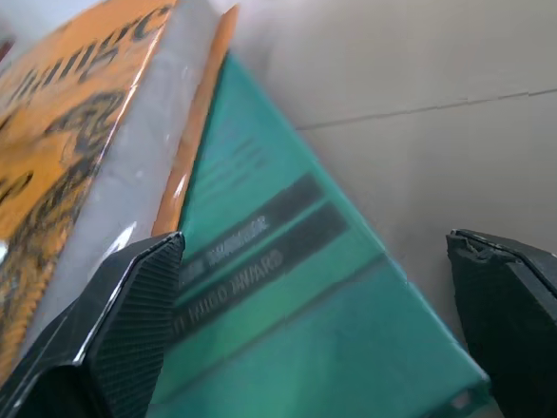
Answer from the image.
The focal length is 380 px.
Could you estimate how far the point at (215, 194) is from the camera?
124 millimeters.
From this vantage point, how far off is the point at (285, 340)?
86 millimeters.
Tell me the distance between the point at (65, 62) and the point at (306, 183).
155 millimeters.
